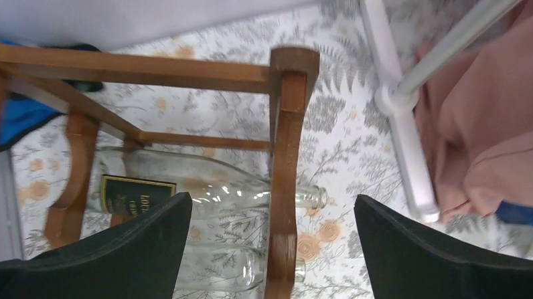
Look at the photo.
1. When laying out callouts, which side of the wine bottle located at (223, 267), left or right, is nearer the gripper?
Right
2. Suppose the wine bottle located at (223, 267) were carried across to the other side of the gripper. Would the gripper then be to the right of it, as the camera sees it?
No
